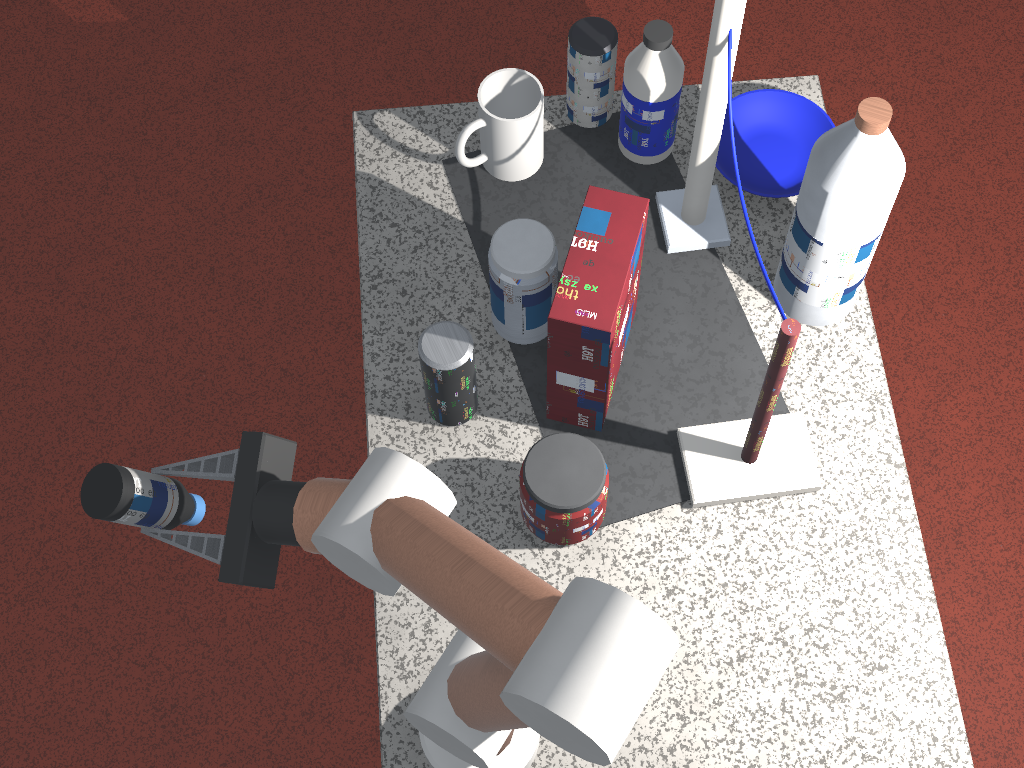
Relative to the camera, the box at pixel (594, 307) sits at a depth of 1.30 metres.
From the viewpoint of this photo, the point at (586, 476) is 1.35 metres away.
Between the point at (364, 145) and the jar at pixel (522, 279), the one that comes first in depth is the jar at pixel (522, 279).
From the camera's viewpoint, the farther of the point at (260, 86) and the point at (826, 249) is the point at (260, 86).
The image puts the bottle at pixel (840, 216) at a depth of 1.35 metres.
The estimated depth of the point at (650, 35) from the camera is 1.47 metres.
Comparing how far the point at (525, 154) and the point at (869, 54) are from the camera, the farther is the point at (869, 54).
